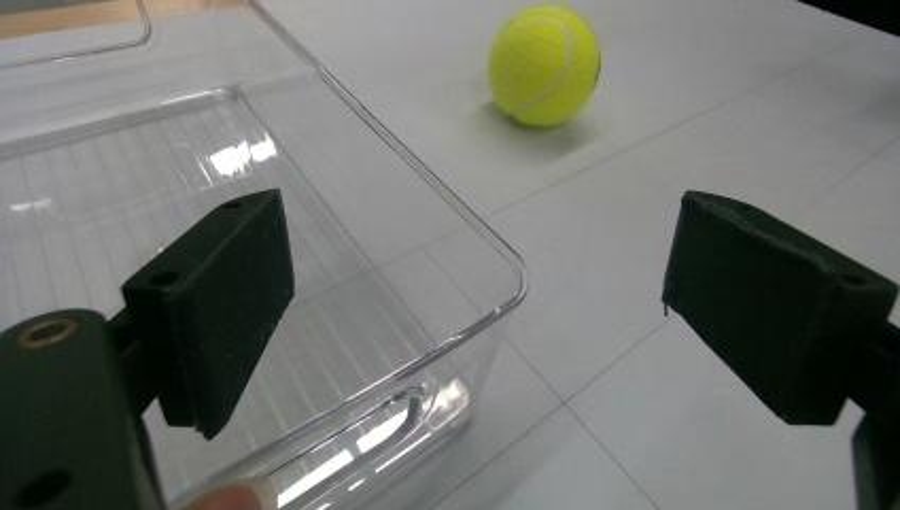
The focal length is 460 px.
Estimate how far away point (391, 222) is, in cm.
22.2
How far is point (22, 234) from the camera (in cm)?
19.5
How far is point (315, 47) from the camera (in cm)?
33.4
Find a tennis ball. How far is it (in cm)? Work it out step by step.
Position in the image: (544, 49)
Edge pixels: (489, 65), (599, 65)
Size in pixels = 599 − 489 = 110 px
Actual size ≈ 6.1 cm
Depth = focal length × actual size / size in pixels = 460 × 6.1 / 110 = 25.5 cm
